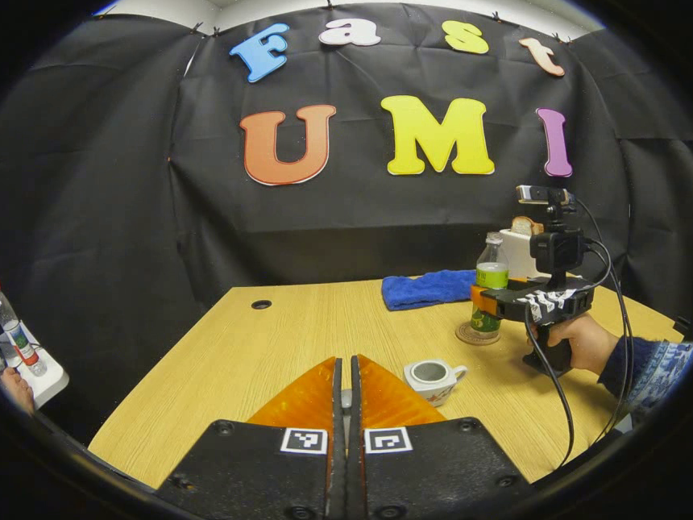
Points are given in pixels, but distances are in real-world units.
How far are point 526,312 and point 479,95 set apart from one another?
805 millimetres

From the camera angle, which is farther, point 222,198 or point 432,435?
point 222,198

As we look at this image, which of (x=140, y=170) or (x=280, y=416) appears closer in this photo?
(x=280, y=416)

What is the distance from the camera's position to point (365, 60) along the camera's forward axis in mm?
619

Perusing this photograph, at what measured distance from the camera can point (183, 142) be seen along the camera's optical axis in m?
0.667

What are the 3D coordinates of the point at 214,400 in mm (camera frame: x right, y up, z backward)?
(-185, -228, -280)

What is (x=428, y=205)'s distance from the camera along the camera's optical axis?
2.317ft

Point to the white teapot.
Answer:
[434,380]

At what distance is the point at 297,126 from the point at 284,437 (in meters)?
0.838

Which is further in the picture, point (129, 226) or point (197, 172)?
point (197, 172)

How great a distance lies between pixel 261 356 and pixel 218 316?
0.228 m

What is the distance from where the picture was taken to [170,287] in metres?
0.697

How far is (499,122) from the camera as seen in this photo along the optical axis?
61.2 cm

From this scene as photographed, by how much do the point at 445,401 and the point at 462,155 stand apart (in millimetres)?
720

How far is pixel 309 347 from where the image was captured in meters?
0.437

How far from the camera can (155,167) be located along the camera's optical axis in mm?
619

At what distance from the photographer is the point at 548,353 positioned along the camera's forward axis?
23.4 cm

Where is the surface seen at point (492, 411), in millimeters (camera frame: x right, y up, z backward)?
(186, -219, -233)

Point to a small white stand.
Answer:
(46, 378)
